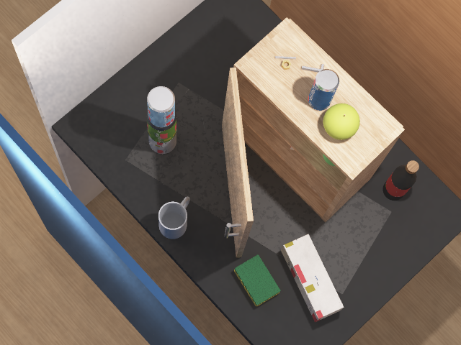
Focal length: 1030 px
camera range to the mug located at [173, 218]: 2.71 meters.
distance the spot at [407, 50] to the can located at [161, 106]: 0.85 meters.
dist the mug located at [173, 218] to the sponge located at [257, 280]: 0.27 meters.
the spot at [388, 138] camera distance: 2.35 meters.
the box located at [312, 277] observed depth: 2.63 meters.
